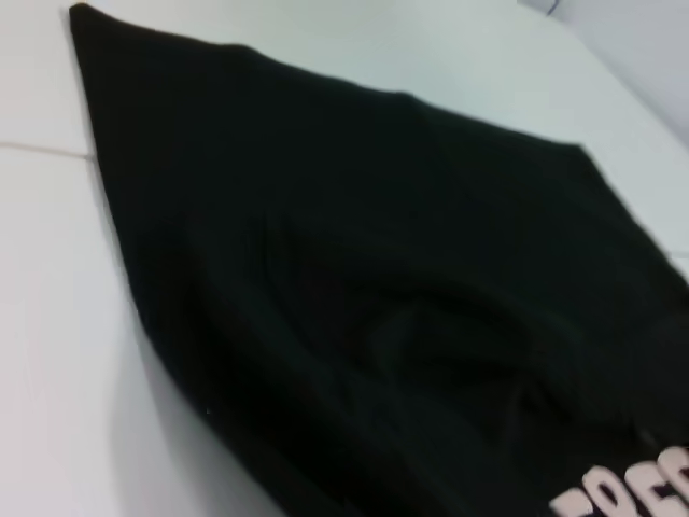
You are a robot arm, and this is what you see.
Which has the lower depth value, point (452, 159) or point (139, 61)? Point (139, 61)
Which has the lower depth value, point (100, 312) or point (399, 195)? Point (100, 312)
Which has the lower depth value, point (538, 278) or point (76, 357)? Point (76, 357)
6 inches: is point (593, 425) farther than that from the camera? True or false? True
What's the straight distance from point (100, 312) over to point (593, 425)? Approx. 10.5 inches
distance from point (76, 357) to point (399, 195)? Approx. 10.0 inches
